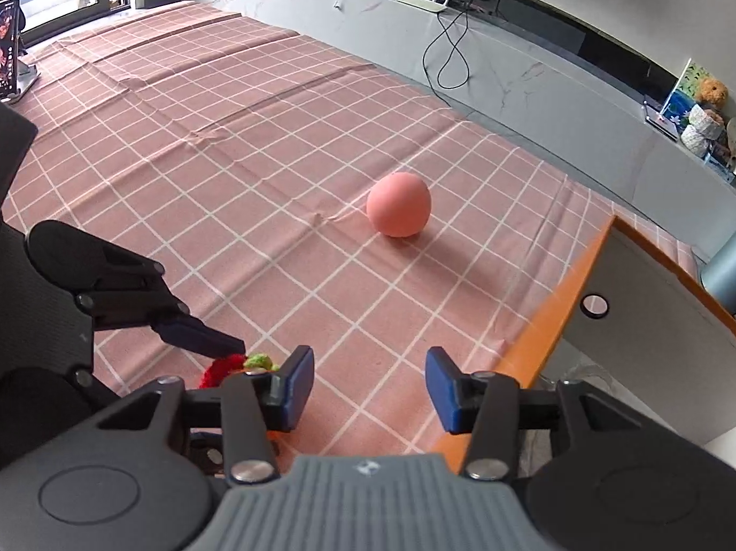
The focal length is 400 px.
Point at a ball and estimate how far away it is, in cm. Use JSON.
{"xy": [399, 204], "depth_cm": 29.3}
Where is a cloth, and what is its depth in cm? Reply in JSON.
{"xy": [217, 141], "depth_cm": 36.7}
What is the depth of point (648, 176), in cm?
112.7
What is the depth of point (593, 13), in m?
1.11
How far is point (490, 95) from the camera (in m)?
1.35
